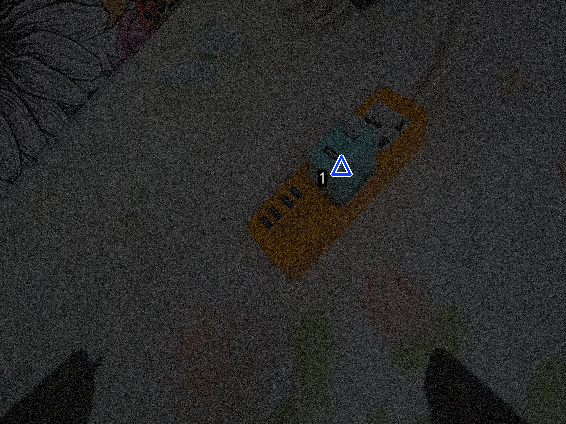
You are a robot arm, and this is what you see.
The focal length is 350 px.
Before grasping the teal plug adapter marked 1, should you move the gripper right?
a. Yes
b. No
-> a
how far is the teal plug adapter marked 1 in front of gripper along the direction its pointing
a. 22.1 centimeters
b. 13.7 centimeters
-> b
